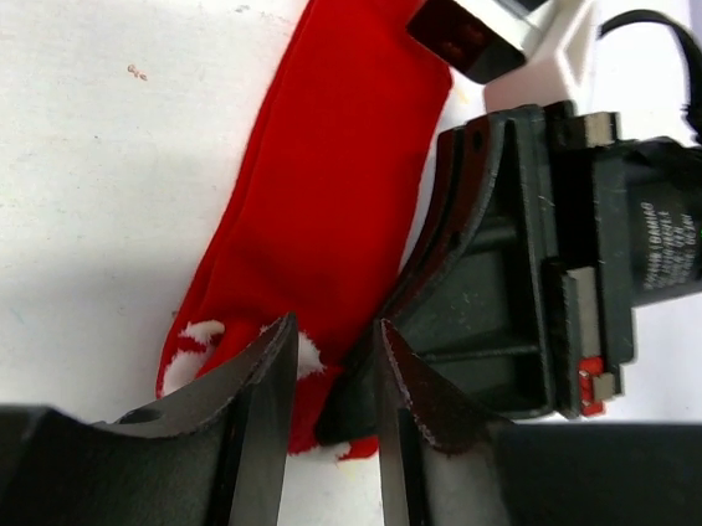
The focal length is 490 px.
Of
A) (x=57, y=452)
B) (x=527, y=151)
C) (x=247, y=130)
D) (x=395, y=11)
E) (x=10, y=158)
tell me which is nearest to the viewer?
(x=57, y=452)

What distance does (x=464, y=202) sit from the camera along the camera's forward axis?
158 mm

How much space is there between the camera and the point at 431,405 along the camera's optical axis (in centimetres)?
8.2

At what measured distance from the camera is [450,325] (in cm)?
16.1

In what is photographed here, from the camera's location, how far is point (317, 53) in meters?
0.19

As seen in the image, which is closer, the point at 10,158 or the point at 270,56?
the point at 10,158

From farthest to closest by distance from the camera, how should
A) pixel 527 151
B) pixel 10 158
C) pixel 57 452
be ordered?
pixel 527 151 > pixel 10 158 > pixel 57 452

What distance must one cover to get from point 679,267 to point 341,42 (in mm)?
151

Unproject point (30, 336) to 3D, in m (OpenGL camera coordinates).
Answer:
(-0.086, -0.020, -0.129)

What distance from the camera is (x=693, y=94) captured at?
172mm

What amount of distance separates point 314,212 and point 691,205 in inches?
5.13

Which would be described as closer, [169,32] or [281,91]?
[169,32]

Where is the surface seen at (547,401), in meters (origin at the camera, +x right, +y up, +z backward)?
(0.065, -0.046, -0.159)

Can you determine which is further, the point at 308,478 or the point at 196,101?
the point at 308,478

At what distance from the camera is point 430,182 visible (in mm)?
235

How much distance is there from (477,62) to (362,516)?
188mm

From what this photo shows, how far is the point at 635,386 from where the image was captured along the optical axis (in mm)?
390

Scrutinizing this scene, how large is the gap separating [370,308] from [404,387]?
0.11 m

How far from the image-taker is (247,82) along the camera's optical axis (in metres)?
0.17

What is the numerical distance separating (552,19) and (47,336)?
0.601 ft

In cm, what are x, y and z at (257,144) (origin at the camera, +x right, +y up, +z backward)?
(-3.3, 4.3, -17.5)

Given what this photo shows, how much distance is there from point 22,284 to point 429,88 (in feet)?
0.59

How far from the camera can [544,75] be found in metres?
0.16
